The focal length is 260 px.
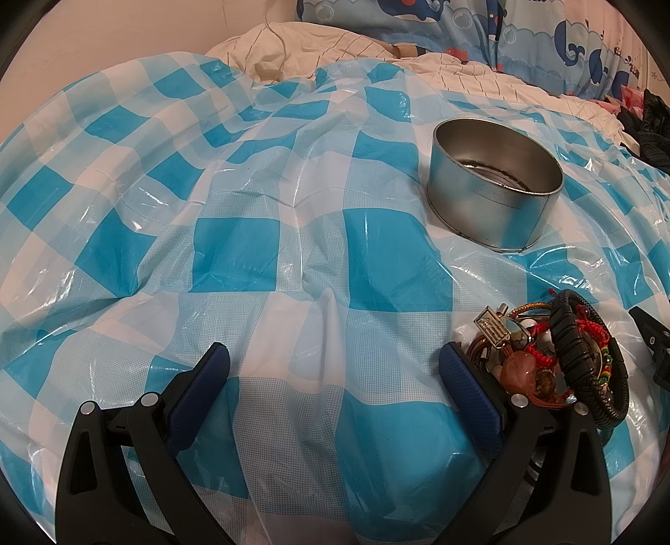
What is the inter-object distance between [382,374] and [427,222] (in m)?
0.104

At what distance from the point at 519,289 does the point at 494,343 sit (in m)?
0.048

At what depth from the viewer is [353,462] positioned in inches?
2.76

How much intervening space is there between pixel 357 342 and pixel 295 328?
1.22 inches

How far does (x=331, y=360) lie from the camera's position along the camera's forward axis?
102 millimetres

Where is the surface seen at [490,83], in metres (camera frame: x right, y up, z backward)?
(0.451, 0.544, -0.486)

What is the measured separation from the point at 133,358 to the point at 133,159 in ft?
0.569

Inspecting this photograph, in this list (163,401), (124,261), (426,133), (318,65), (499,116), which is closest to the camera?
(163,401)

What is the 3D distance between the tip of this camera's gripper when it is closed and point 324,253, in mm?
48

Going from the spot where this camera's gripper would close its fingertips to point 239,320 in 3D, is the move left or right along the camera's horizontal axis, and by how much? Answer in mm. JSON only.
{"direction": "left", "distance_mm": 47}

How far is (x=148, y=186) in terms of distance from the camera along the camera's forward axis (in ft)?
0.562

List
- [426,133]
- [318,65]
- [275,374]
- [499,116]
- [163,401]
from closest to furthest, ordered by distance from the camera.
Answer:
[163,401] < [275,374] < [426,133] < [499,116] < [318,65]

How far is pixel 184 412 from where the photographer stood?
0.066 m

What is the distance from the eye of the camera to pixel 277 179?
16.2 cm

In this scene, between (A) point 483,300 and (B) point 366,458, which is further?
(A) point 483,300

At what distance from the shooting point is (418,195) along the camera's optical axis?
0.166 meters

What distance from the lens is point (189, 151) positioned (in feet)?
0.753

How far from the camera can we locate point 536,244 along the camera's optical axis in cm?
14.0

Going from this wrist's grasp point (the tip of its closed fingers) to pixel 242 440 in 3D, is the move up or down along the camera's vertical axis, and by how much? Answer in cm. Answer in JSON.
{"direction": "down", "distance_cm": 2.9}

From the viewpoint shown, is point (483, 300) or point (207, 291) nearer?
point (483, 300)

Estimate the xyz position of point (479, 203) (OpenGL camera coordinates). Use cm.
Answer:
(8.4, 3.9, -12.8)

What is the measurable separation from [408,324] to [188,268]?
13.6 centimetres

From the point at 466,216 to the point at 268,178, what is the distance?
0.424ft

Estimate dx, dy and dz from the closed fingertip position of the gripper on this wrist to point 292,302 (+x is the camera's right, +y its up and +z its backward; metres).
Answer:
(-0.022, 0.019, -0.005)

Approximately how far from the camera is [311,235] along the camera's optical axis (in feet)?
0.501

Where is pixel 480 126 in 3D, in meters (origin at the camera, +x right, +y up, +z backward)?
(0.120, 0.119, -0.161)

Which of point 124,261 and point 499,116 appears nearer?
point 124,261
